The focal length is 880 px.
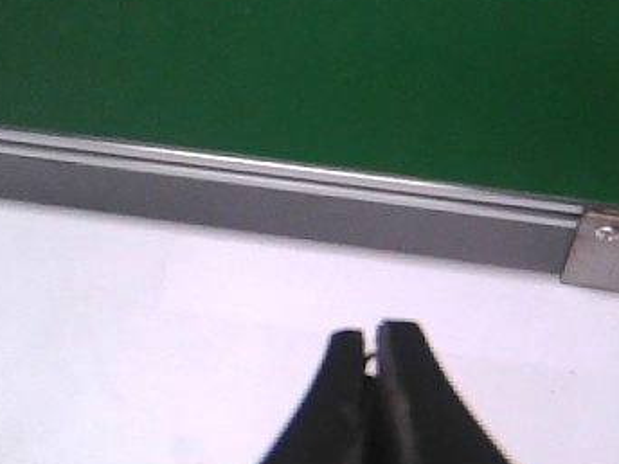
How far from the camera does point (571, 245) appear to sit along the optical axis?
0.939 feet

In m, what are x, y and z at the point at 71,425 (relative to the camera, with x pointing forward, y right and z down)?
(0.332, -0.084, 0.068)

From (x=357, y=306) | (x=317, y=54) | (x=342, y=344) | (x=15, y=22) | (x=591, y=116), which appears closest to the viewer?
(x=342, y=344)

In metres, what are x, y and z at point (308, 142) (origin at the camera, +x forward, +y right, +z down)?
(0.277, 0.000, -0.028)

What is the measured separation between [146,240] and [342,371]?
0.26 metres

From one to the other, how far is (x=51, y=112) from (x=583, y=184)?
171 millimetres

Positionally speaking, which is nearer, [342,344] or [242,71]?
[342,344]

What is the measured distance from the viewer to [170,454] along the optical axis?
1.059ft

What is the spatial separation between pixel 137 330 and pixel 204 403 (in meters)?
0.04

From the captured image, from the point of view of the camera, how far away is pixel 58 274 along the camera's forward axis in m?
0.35

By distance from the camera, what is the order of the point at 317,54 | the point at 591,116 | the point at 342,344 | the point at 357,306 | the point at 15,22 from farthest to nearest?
the point at 357,306
the point at 15,22
the point at 317,54
the point at 591,116
the point at 342,344

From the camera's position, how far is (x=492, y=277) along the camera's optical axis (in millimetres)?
327

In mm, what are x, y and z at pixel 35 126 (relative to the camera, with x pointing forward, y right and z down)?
(293, -89, -34)

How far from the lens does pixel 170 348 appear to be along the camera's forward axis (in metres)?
0.34

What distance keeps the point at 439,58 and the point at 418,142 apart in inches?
1.21

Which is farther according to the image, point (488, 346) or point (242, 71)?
point (488, 346)

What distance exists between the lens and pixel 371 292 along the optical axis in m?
0.33

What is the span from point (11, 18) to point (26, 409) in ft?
0.46

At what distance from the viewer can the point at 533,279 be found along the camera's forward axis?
32.4cm

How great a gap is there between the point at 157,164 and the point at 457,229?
0.10 meters

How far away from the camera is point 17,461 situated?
330 millimetres

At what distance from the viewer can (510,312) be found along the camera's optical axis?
0.32 meters
